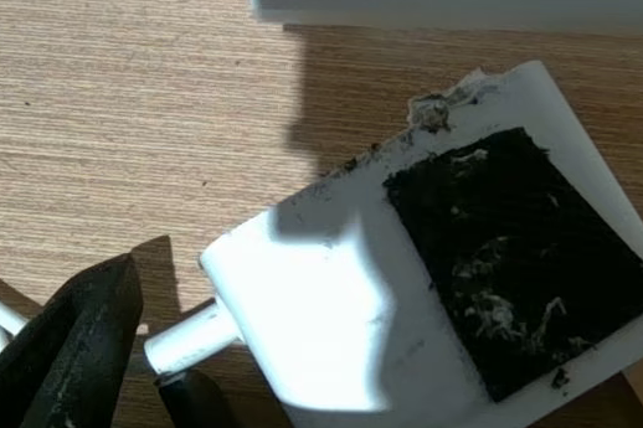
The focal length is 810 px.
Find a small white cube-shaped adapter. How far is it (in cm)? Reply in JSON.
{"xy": [328, 298], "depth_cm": 10.4}
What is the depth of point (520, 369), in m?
0.099
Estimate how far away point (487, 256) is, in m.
0.102
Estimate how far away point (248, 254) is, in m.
0.106
